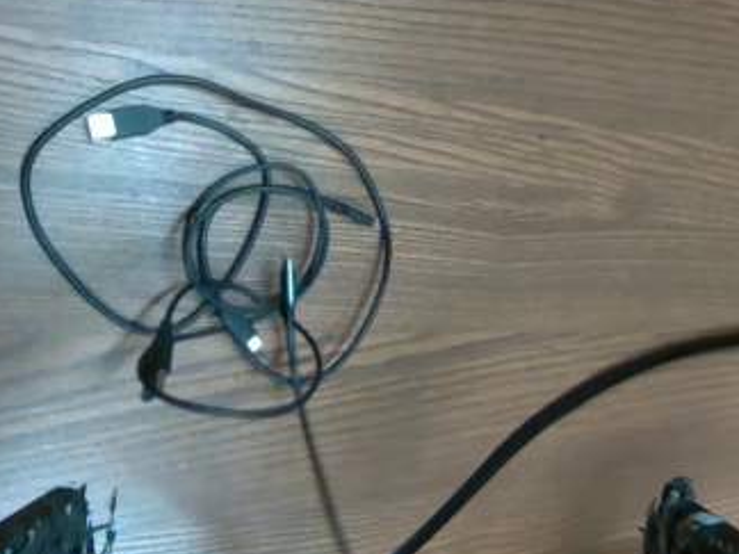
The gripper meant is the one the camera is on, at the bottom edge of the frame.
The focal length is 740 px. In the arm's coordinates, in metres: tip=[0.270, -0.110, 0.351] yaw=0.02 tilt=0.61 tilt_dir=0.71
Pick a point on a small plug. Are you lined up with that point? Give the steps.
Small plug: at (128, 121)
Spot straight below the gripper: (72, 277)
Gap right in the image ~ 0.031 m
Gap up in the image ~ 0.087 m
Image right, in the arm's axes = (cos(yaw), sin(yaw)) = (cos(0.02), sin(0.02)) = (1.000, 0.020)
Image up, in the arm's axes = (-sin(yaw), cos(yaw)) = (-0.020, 1.000)
Move = gap right * image right + gap up * image up = 0.031 * (1.000, 0.020) + 0.087 * (-0.020, 1.000) = (0.029, 0.088) m
Goal = tip + move = (0.270, -0.110) + (0.029, 0.088) = (0.299, -0.022) m
Distance to move = sqrt(0.029**2 + 0.088**2) = 0.093 m
Lined up (within 0.02 m)? 0.093 >= 0.02, so no
